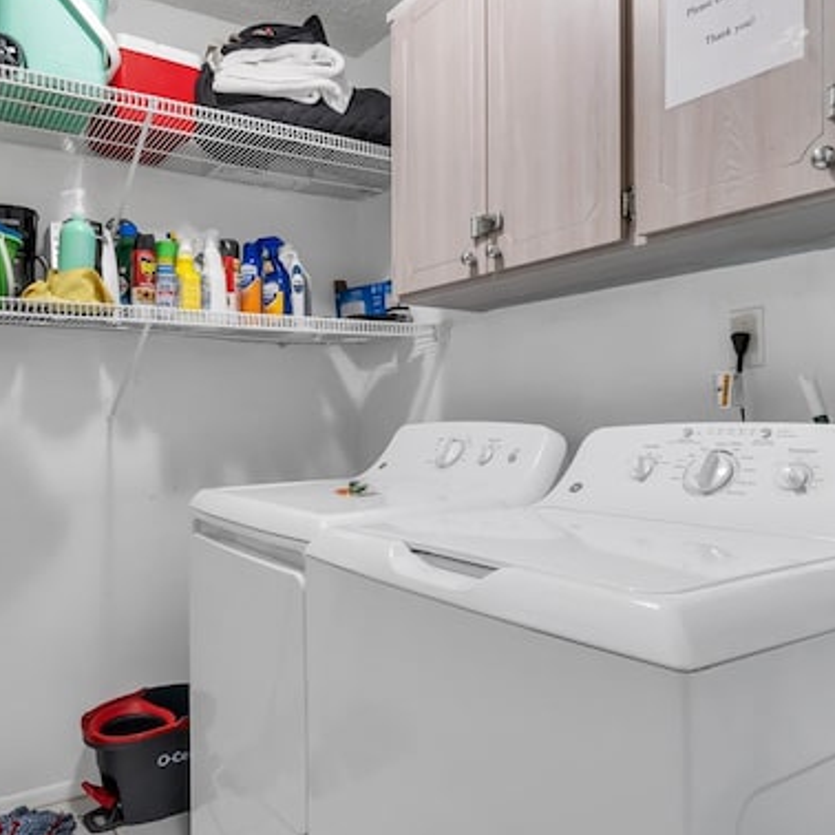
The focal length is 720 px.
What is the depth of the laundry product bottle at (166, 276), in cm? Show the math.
Edge pixels: (167, 236), (168, 307)
Real span ~ 20.2 cm
Span in pixels = sqrt((168 - 167)**2 + (307 - 236)**2) = 71 px
Distance = focal length * real span / span in pixels = 720 * 20.2 / 71 = 204.8 cm
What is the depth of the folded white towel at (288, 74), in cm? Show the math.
Edge pixels: (209, 64), (351, 87)
Real span ~ 40.8 cm
Span in pixels = sqrt((351 - 209)**2 + (87 - 64)**2) = 144 px
Distance = focal length * real span / span in pixels = 720 * 40.8 / 144 = 204.0 cm
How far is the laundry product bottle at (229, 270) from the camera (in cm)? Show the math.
Edge pixels: (228, 238), (233, 311)
Real span ~ 22.7 cm
Span in pixels = sqrt((233 - 228)**2 + (311 - 238)**2) = 73 px
Distance = focal length * real span / span in pixels = 720 * 22.7 / 73 = 223.9 cm
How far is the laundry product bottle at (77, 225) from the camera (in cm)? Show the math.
Edge pixels: (77, 187), (77, 270)
Real span ~ 22.3 cm
Span in pixels = 270 - 187 = 83 px
Distance = focal length * real span / span in pixels = 720 * 22.3 / 83 = 193.4 cm
